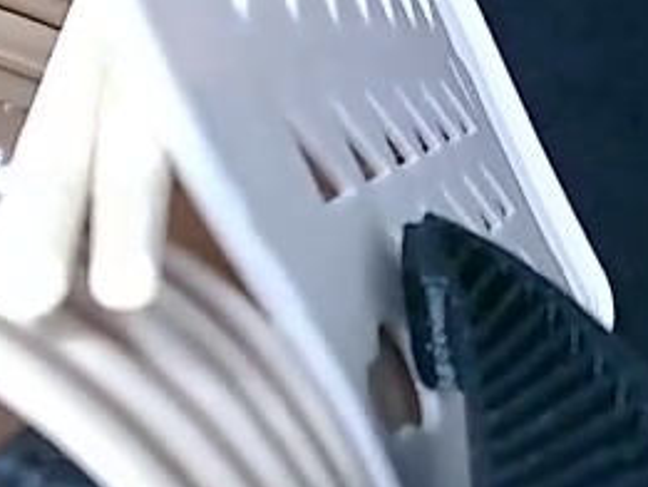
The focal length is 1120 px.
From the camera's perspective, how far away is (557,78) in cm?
20.6

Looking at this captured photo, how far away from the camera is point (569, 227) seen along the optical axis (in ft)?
0.689

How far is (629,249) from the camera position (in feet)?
0.692

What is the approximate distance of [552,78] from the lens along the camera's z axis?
206 mm

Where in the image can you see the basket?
[271,16]

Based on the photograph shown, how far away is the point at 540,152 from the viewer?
20.7cm
